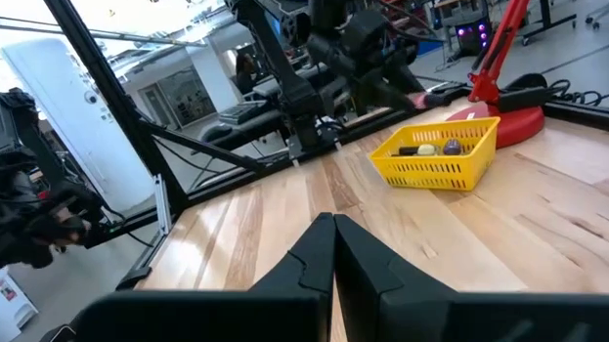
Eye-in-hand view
- Distance from camera to the tray at (435, 161): does it exceed 30 inches? (yes/no)
- No.
- Roughly how far is the tray at (435, 161) from the surface at (234, 126) in the actual scene?
- It comes to 36.1 inches.
- Is it the case that the surface at (467, 37) lies farther from the camera than the surface at (248, 192)? (yes/no)
- Yes.
- Is the surface at (149, 52) at less than 100 inches from the camera? (yes/no)
- No.
- What's the straight distance from the surface at (248, 192) over to the surface at (213, 81)?
- Estimated: 173.5 inches.
- Looking at this photo, what's the depth of the surface at (213, 81)?
- 185.6 inches.
